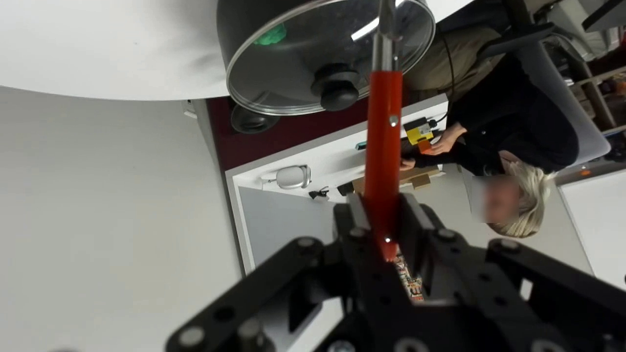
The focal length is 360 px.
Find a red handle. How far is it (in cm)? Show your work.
Pixel: (381, 198)
Opposite edges: (366, 165), (399, 166)
Size in the image = √((399 - 366)² + (166 - 165)²) = 33 px
Actual size ≈ 1.5 cm
Depth = focal length · actual size / size in the image = 360 · 1.5 / 33 = 16.4 cm
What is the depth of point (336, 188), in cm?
176.6
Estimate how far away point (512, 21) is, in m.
1.250
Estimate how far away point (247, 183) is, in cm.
126.5
